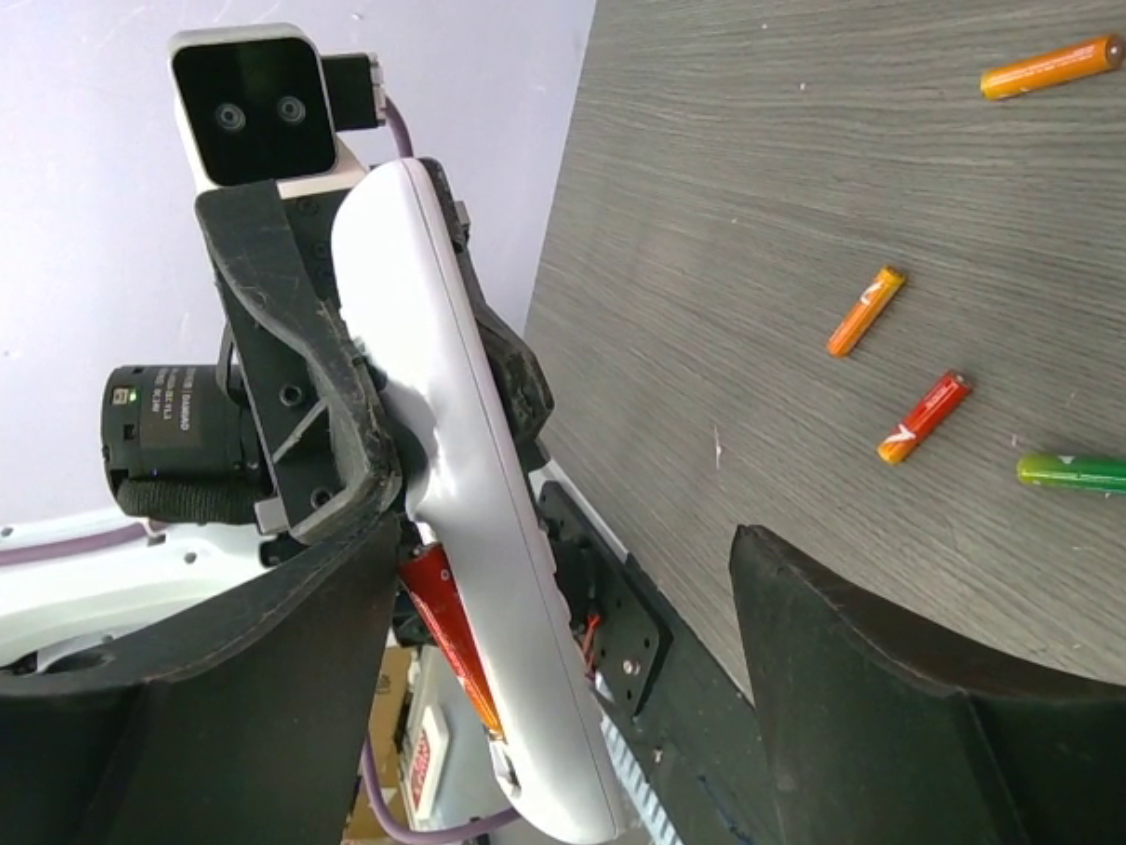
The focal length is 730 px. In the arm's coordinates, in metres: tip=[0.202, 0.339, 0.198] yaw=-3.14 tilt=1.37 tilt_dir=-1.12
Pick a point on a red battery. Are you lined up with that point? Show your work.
Red battery: at (442, 624)
Spot straight below the gripper: (564, 534)
Error right in the image ≈ -0.009 m
Error up in the image ≈ -0.018 m
Image right, in the arm's axes = (cos(yaw), sin(yaw)) = (cos(-3.14), sin(-3.14)) = (-1.000, -0.002)
Image up, in the arm's axes = (-sin(yaw), cos(yaw)) = (0.002, -1.000)
Move = error right × image right + error up × image up = -0.009 × (-1.000, -0.002) + (-0.018) × (0.002, -1.000) = (0.009, 0.018) m
Target = tip + move = (0.202, 0.339) + (0.009, 0.018) = (0.211, 0.357) m
Distance to move = √(0.009² + 0.018²) = 0.02012 m
Lined up (within 0.02 m)? 0.02012 ≥ 0.02, so no
